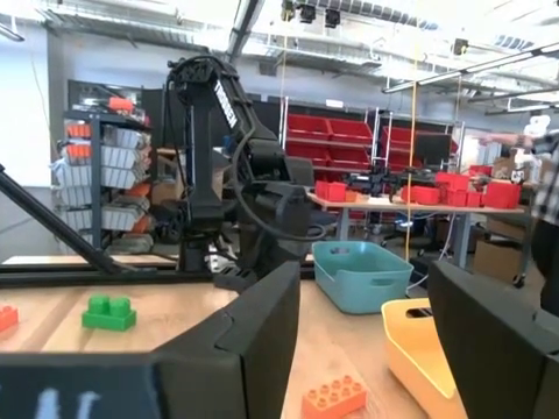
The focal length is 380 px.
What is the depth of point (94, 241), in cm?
240.2
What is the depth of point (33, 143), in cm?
433.6
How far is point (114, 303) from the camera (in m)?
0.516
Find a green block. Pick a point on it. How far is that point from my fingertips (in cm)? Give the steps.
Where the fingertips would meet: at (364, 274), depth: about 10.9 cm
Green block: at (110, 314), depth: about 51.4 cm
Ahead = object depth - fingertip depth = 51.4 - 10.9 = 40.5 cm
Right of the fingertips: about -31.1 cm
Down from the fingertips: about 12.5 cm
Total distance = sqrt(ahead^2 + right^2 + down^2) = sqrt(40.5^2 + (-31.1)^2 + 12.5^2) = 52.6 cm
